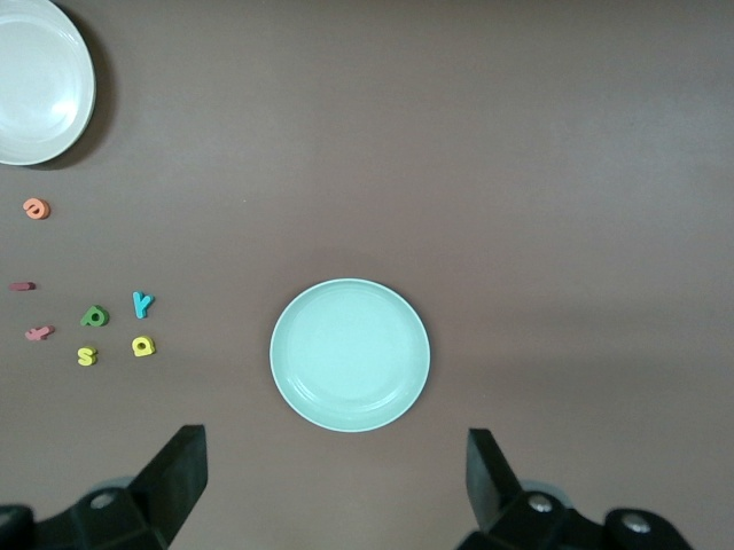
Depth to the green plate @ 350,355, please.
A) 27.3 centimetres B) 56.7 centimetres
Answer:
B)
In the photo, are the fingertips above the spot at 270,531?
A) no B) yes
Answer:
B)
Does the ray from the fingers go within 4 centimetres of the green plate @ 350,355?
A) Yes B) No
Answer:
B)
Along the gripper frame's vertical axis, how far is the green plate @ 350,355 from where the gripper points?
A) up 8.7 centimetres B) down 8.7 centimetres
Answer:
B)
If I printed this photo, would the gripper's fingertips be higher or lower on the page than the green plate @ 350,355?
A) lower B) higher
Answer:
A)
